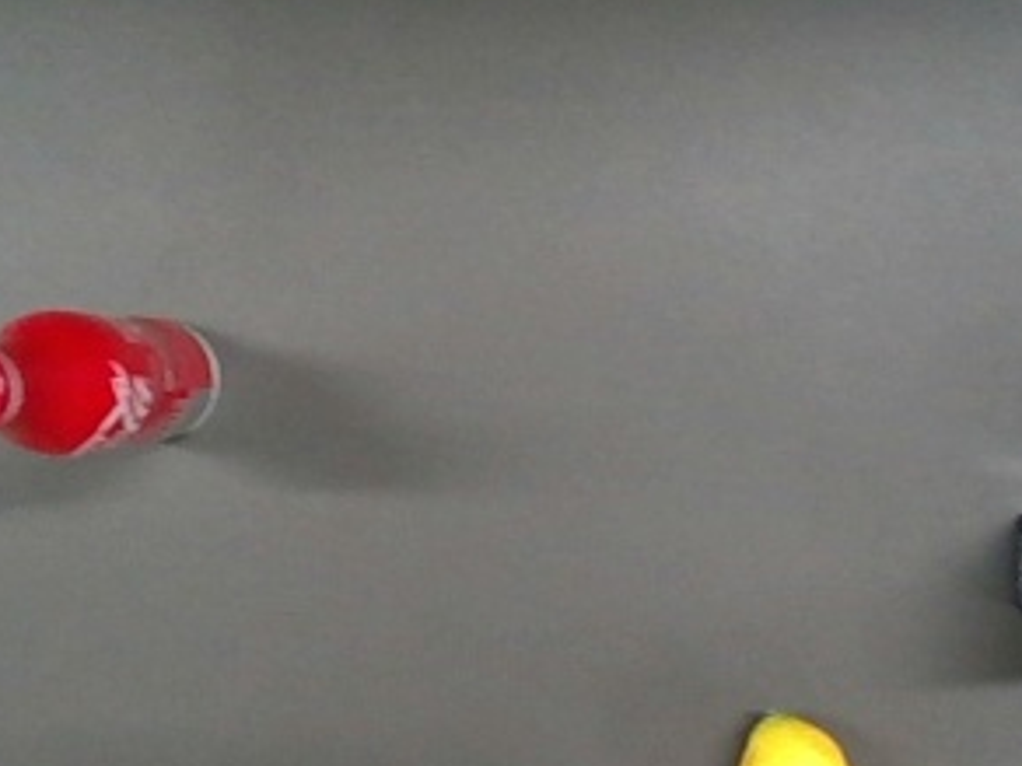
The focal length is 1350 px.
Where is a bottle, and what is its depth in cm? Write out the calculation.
Pixel: (64, 379)
Edge pixels: (59, 313), (59, 456)
Size in pixels = 456 - 313 = 143 px
Actual size ≈ 4.8 cm
Distance = focal length × actual size / size in pixels = 1350 × 4.8 / 143 = 45.3 cm
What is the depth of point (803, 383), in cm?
58.0
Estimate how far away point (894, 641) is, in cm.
59.5
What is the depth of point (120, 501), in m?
0.59
